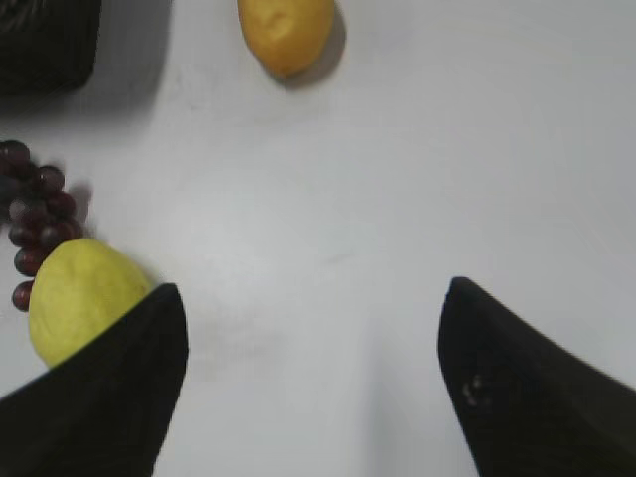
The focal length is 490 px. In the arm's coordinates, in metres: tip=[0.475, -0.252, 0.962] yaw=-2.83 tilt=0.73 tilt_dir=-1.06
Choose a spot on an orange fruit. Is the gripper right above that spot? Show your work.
Orange fruit: pixel (285, 33)
Where the gripper would land: (361, 344)
Offset right in the image ≈ -0.038 m
Offset up in the image ≈ 0.188 m
Image right, in the arm's axes = (cos(yaw), sin(yaw)) = (cos(-2.83), sin(-2.83)) = (-0.952, -0.307)
Image up, in the arm's axes = (-sin(yaw), cos(yaw)) = (0.307, -0.952)
Move = offset right · image right + offset up · image up = -0.038 · (-0.952, -0.307) + 0.188 · (0.307, -0.952) = (0.094, -0.167) m
Target = tip + move = (0.475, -0.252) + (0.094, -0.167) = (0.569, -0.419) m
Distance to move = √(0.094² + (-0.167)²) = 0.192 m
Lined up (within 0.02 m)? 0.192 ≥ 0.02, so no
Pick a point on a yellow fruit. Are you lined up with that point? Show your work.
Yellow fruit: pixel (80, 299)
Where the gripper would land: (361, 344)
Offset right in the image ≈ -0.138 m
Offset up in the image ≈ 0.024 m
Image right, in the arm's axes = (cos(yaw), sin(yaw)) = (cos(-2.83), sin(-2.83)) = (-0.952, -0.307)
Image up, in the arm's axes = (-sin(yaw), cos(yaw)) = (0.307, -0.952)
Move = offset right · image right + offset up · image up = -0.138 · (-0.952, -0.307) + 0.024 · (0.307, -0.952) = (0.139, 0.020) m
Target = tip + move = (0.475, -0.252) + (0.139, 0.020) = (0.614, -0.232) m
Distance to move = √(0.139² + 0.020²) = 0.140 m
Lined up (within 0.02 m)? 0.140 ≥ 0.02, so no
